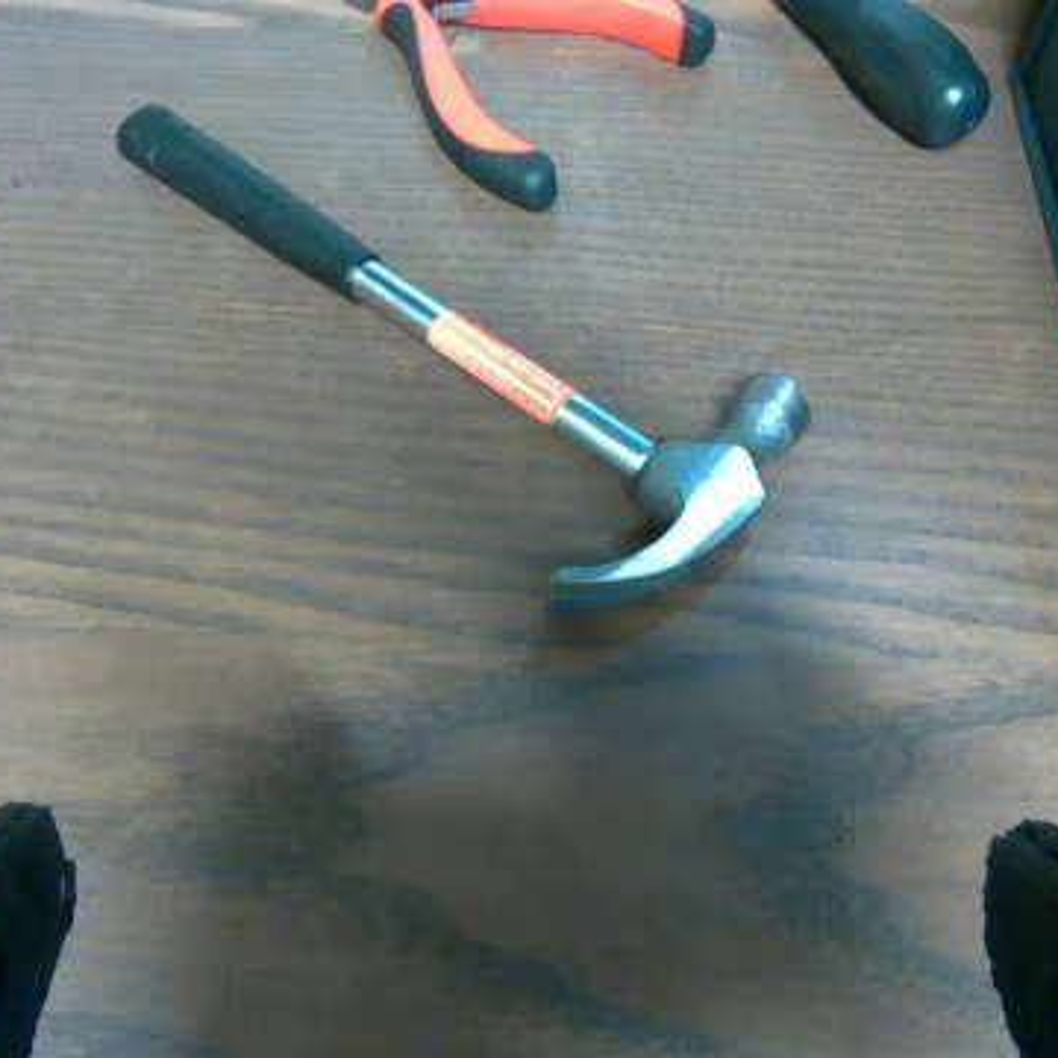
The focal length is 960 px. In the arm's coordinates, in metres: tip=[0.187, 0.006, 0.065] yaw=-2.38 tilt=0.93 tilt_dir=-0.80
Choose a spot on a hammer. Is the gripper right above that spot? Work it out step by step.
Hammer: at (692, 480)
Where the gripper would land: (531, 932)
Error right in the image ≈ 0.029 m
Error up in the image ≈ 0.079 m
Image right, in the arm's axes = (cos(yaw), sin(yaw)) = (cos(-2.38), sin(-2.38)) = (-0.724, -0.690)
Image up, in the arm's axes = (-sin(yaw), cos(yaw)) = (0.690, -0.724)
Move = error right * image right + error up * image up = 0.029 * (-0.724, -0.690) + 0.079 * (0.690, -0.724) = (0.034, -0.077) m
Goal = tip + move = (0.187, 0.006) + (0.034, -0.077) = (0.221, -0.071) m
Length of the move = sqrt(0.034^2 + (-0.077)^2) = 0.084 m
Lined up (within 0.02 m)? 0.084 >= 0.02, so no
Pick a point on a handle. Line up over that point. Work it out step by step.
Handle: at (168, 148)
Where the gripper would land: (531, 932)
Error right in the image ≈ -0.092 m
Error up in the image ≈ 0.176 m
Image right, in the arm's axes = (cos(yaw), sin(yaw)) = (cos(-2.38), sin(-2.38)) = (-0.724, -0.690)
Image up, in the arm's axes = (-sin(yaw), cos(yaw)) = (0.690, -0.724)
Move = error right * image right + error up * image up = -0.092 * (-0.724, -0.690) + 0.176 * (0.690, -0.724) = (0.188, -0.064) m
Goal = tip + move = (0.187, 0.006) + (0.188, -0.064) = (0.375, -0.058) m
Length of the move = sqrt(0.188^2 + (-0.064)^2) = 0.199 m
Lined up to begin with (within 0.02 m)? 0.199 >= 0.02, so no
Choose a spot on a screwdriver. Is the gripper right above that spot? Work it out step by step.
Screwdriver: at (900, 60)
Where the gripper would land: (531, 932)
Error right in the image ≈ 0.091 m
Error up in the image ≈ 0.203 m
Image right, in the arm's axes = (cos(yaw), sin(yaw)) = (cos(-2.38), sin(-2.38)) = (-0.724, -0.690)
Image up, in the arm's axes = (-sin(yaw), cos(yaw)) = (0.690, -0.724)
Move = error right * image right + error up * image up = 0.091 * (-0.724, -0.690) + 0.203 * (0.690, -0.724) = (0.074, -0.210) m
Goal = tip + move = (0.187, 0.006) + (0.074, -0.210) = (0.261, -0.204) m
Length of the move = sqrt(0.074^2 + (-0.210)^2) = 0.223 m
Lined up (within 0.02 m)? 0.223 >= 0.02, so no
